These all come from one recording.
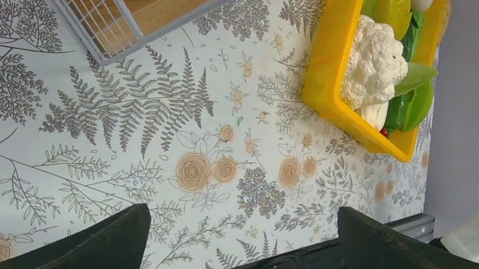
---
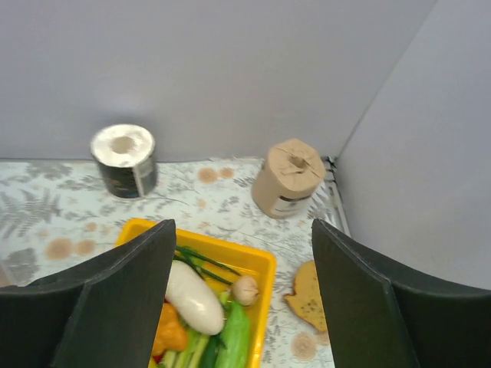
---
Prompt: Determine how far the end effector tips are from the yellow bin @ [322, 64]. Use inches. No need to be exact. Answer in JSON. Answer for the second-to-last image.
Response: {"answer_in": 12}

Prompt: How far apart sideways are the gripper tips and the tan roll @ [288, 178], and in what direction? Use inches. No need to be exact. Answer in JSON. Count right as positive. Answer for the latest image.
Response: {"right_in": 3}

